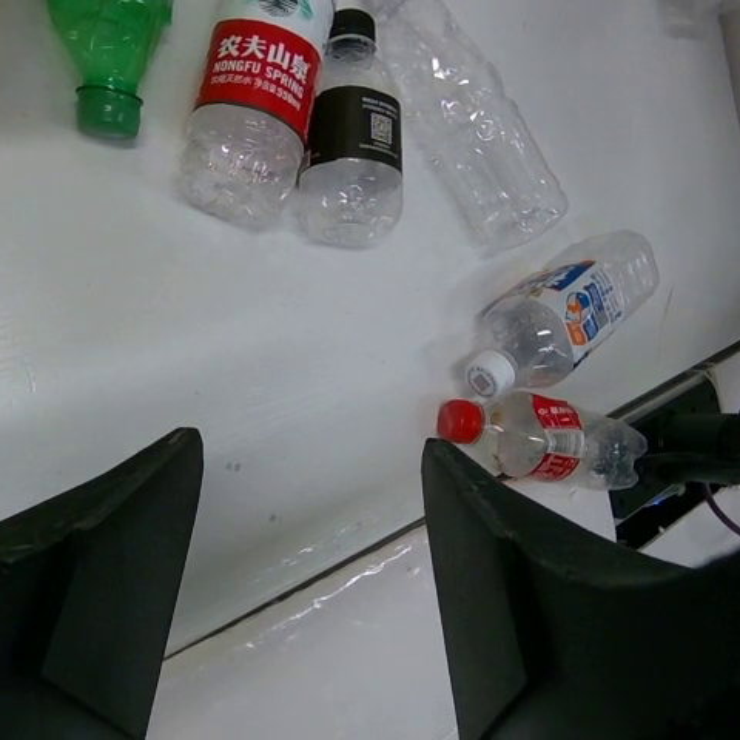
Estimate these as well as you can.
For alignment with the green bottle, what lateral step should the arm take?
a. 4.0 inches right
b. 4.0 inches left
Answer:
b
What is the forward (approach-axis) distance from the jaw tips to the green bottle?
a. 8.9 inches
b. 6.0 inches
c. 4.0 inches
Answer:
a
